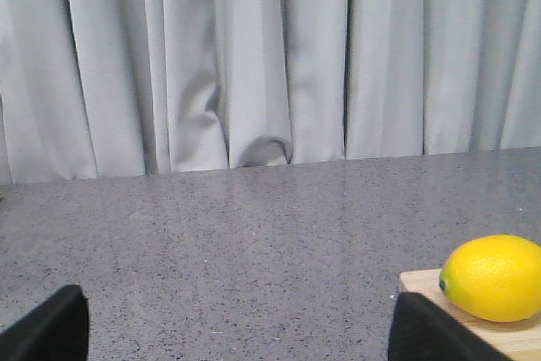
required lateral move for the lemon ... right
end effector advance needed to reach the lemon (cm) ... 20.9
